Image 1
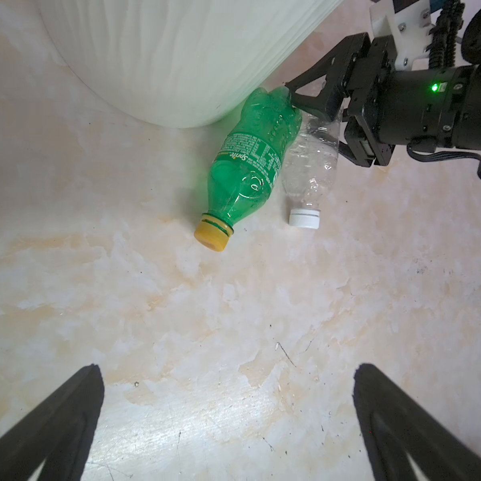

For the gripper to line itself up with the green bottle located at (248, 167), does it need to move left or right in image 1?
right
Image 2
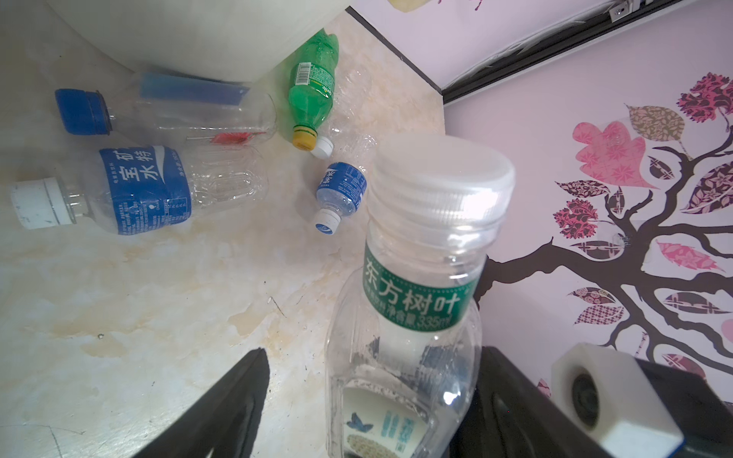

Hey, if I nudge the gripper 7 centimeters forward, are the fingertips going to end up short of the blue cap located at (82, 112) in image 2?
yep
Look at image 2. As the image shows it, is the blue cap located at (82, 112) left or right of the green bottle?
left
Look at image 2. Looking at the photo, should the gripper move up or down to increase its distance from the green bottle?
down
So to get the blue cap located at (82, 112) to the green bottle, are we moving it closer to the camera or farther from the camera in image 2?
farther
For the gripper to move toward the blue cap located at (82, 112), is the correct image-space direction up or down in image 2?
up
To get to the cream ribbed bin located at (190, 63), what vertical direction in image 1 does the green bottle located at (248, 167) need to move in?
up
